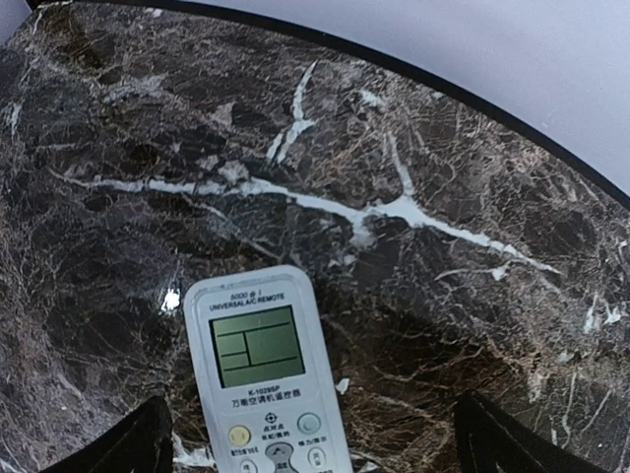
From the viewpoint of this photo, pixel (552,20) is 12.7 centimetres away.
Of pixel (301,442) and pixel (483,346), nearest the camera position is pixel (301,442).
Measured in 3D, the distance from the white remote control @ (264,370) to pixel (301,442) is 3.0 centimetres.
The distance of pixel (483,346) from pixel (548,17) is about 18.4 centimetres.
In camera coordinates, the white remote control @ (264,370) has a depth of 11.2 centimetres.
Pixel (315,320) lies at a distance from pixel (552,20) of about 20.5 centimetres.
